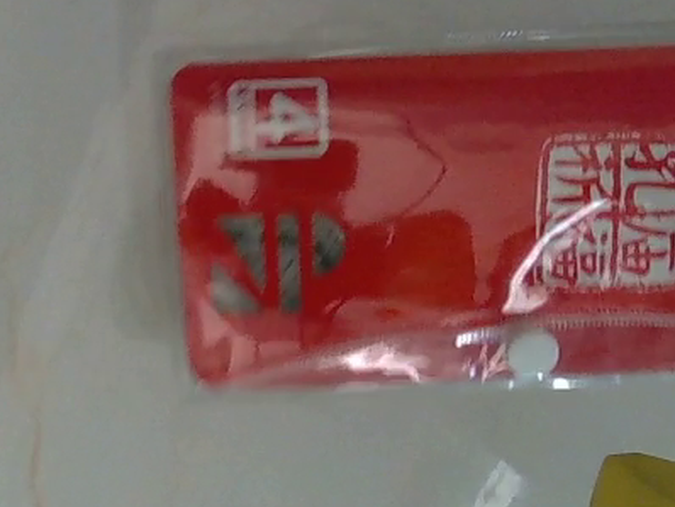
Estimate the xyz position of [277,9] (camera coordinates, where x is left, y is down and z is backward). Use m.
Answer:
(0.014, -0.058, -0.156)

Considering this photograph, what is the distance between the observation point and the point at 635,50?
0.527 ft

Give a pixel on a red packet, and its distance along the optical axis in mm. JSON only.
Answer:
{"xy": [499, 214], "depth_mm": 159}

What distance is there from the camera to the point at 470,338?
164mm

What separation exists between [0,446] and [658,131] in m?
0.181

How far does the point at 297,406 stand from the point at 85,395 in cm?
5.5

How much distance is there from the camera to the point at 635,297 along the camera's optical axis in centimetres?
16.6

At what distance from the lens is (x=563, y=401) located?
178 millimetres

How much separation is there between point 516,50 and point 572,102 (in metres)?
0.018

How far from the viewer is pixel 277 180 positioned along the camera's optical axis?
0.153 metres

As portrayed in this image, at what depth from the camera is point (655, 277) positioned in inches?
6.54

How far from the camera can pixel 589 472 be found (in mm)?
181

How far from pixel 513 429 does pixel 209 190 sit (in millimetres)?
100

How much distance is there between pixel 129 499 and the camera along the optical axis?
174mm

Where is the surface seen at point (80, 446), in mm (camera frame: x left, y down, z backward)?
(68, 51, -171)
